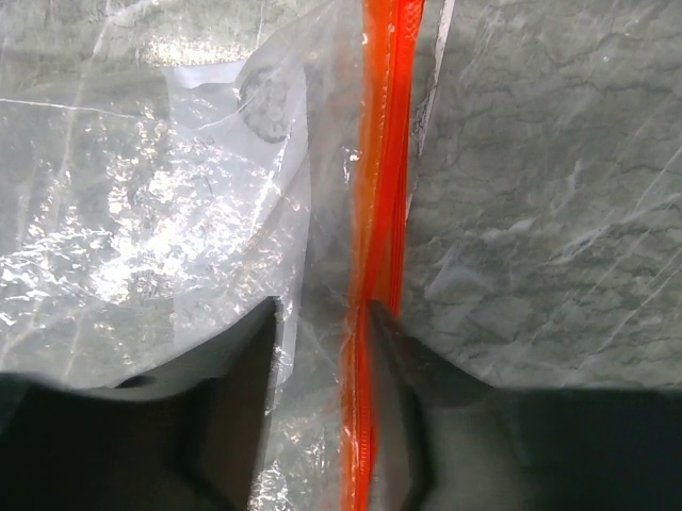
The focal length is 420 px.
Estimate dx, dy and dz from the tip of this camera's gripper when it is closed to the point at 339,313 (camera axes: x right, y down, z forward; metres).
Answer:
(0.006, 0.004, 0.016)

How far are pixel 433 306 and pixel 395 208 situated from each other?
0.042 meters

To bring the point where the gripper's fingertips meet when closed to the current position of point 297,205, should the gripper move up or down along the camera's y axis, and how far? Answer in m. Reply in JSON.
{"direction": "up", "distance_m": 0.037}

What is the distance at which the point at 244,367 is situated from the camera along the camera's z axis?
0.364ft

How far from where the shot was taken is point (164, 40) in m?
0.139

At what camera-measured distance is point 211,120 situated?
0.478ft

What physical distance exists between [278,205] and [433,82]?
68 mm

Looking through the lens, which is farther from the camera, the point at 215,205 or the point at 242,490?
the point at 215,205

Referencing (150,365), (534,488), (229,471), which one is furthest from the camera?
(150,365)

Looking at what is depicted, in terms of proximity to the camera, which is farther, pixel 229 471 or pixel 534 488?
pixel 229 471

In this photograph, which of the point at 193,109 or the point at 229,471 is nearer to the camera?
the point at 229,471

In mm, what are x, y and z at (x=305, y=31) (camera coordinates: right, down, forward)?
(-11, -73, 134)

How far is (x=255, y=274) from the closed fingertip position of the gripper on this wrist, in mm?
33

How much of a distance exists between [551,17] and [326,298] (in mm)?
120

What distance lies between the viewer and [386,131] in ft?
0.463

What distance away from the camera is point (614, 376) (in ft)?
0.542

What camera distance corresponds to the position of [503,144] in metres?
0.140

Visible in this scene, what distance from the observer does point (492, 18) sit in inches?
5.05

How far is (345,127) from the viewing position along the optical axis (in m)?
0.142

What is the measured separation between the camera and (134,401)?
55mm

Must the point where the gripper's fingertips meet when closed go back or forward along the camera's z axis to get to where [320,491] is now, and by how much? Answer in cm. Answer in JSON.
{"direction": "forward", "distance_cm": 4.9}

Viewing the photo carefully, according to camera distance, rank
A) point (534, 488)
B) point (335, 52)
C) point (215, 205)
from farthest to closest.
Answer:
point (215, 205) > point (335, 52) > point (534, 488)

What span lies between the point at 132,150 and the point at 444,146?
4.43 inches

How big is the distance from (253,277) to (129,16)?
99 millimetres

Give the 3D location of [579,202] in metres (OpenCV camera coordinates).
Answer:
(0.084, -0.019, 0.144)

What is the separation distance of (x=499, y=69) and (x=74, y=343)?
0.662 ft

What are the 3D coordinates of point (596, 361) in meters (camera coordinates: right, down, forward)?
(0.102, 0.041, 0.164)
